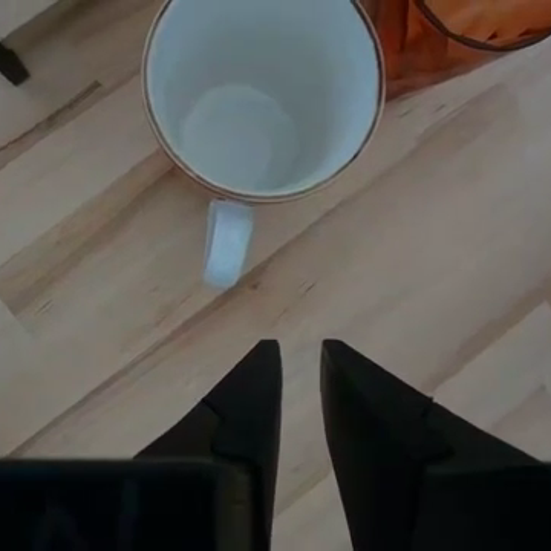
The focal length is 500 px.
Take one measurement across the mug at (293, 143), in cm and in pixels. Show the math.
True size ≈ 7.8 cm
Edge pixels: (161, 143), (365, 143)
Size in pixels = 365 − 161 = 204 px
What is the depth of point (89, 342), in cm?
30.0
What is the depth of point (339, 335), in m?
0.320
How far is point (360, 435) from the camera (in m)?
0.078
